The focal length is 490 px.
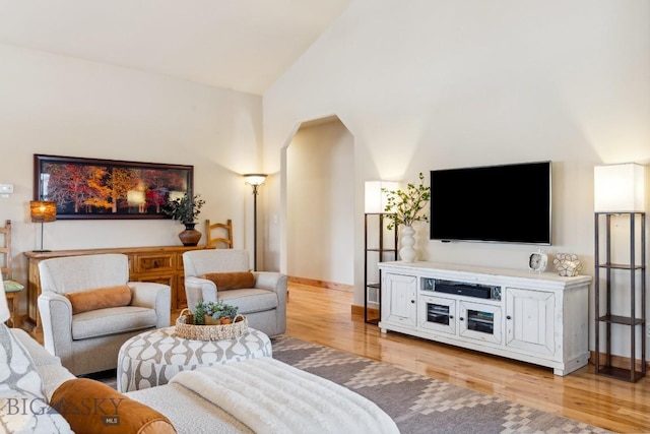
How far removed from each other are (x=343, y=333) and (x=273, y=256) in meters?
2.56

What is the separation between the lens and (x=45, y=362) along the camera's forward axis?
2264 mm

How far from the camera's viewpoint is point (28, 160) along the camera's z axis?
528 centimetres

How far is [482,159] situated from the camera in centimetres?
470

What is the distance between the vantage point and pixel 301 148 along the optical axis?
852cm

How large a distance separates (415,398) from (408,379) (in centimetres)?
38

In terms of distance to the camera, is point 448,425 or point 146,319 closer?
point 448,425

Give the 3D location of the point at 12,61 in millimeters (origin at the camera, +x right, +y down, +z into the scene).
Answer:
(-3278, -1631, 5176)

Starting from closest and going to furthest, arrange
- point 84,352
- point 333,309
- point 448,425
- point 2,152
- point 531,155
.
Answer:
point 448,425, point 84,352, point 531,155, point 2,152, point 333,309

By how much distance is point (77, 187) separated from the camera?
5.57m

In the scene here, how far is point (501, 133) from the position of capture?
14.9ft

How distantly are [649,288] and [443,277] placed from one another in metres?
1.57

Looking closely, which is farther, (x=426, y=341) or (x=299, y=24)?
(x=299, y=24)

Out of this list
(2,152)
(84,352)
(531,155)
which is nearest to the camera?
(84,352)

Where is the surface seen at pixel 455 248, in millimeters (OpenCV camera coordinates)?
(1313, 317, 4961)

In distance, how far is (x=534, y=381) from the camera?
3584 mm

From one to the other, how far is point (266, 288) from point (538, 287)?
2410 millimetres

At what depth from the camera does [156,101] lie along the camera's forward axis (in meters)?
6.27

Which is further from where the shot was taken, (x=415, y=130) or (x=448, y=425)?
(x=415, y=130)

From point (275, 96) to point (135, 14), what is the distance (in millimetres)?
2348

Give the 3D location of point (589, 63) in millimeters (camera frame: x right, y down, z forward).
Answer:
(2130, -1235, 3971)

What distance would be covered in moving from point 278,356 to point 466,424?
1785 millimetres

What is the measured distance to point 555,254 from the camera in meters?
4.18
